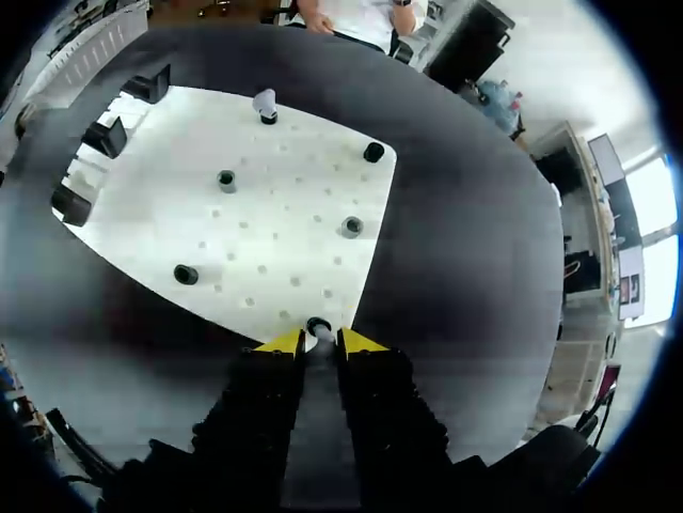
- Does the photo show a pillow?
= No
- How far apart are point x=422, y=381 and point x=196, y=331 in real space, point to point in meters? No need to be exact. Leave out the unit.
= 0.16
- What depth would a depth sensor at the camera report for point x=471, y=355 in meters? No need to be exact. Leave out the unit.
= 0.15
